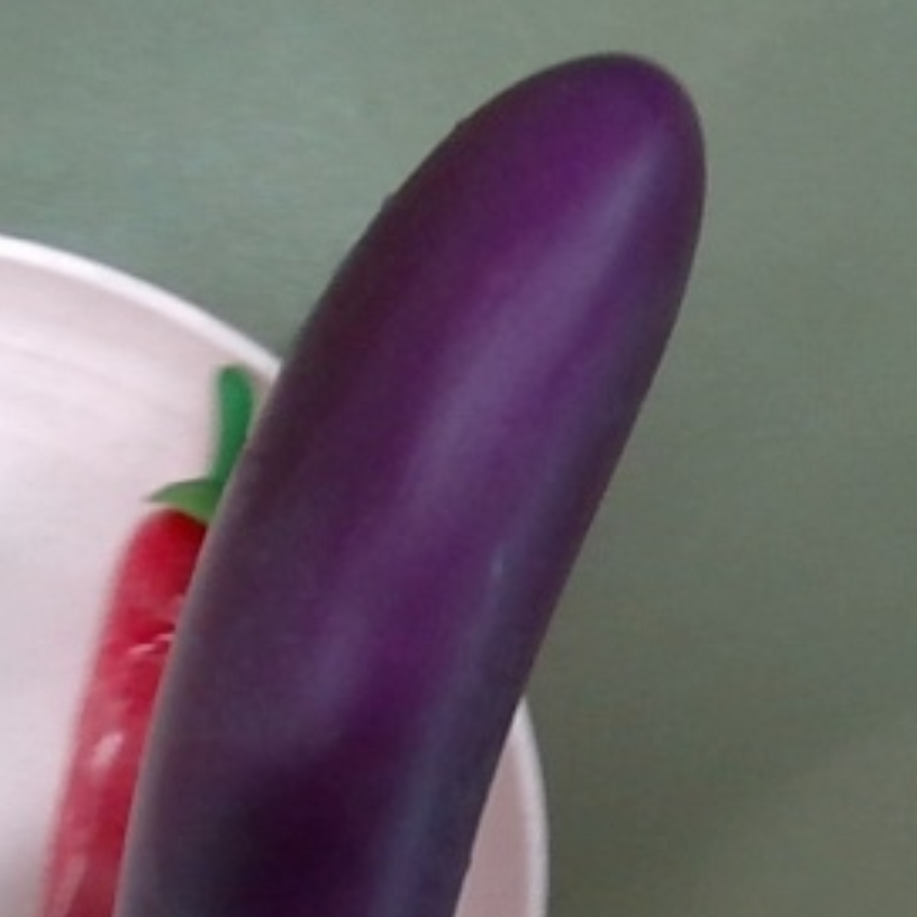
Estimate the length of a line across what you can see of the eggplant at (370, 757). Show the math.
Actual size: about 3.3 cm
Endpoints: (164, 694), (483, 792)
Size in the image = sqrt((483 - 164)^2 + (792 - 694)^2) = 334 px
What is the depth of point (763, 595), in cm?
22.8
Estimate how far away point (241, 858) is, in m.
0.12
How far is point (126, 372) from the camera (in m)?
0.20
